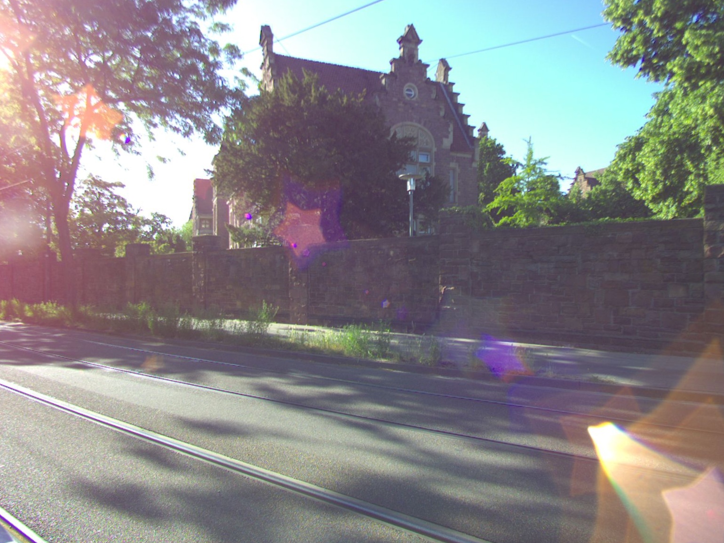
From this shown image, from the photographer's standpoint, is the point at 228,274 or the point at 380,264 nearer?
the point at 380,264

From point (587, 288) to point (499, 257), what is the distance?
177cm

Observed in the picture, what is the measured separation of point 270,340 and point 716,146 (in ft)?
44.6

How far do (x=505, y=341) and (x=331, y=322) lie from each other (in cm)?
466

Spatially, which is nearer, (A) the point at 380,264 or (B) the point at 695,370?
(B) the point at 695,370

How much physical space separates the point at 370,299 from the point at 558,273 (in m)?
4.51

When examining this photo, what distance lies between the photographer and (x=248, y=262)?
14743 mm

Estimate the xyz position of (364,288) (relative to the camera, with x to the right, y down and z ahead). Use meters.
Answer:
(0.06, 0.43, 12.05)

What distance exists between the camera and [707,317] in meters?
8.03

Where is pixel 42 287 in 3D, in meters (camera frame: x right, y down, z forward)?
(-17.12, 0.82, 24.35)

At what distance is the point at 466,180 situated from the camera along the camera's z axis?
38243mm

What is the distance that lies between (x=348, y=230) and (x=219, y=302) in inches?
241

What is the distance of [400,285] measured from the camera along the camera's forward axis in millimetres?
11513

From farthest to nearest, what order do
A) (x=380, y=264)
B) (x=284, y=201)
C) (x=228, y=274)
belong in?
1. (x=284, y=201)
2. (x=228, y=274)
3. (x=380, y=264)

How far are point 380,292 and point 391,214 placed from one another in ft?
26.8

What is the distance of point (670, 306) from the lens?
834cm

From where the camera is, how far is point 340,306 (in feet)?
41.1

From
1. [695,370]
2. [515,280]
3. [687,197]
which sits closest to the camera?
[695,370]

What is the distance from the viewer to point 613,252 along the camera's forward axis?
29.0 feet

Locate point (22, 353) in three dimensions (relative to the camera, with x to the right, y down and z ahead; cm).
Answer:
(-737, 172, 984)

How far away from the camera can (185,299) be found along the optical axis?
54.7ft

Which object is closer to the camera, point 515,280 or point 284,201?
point 515,280

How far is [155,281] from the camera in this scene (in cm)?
1800
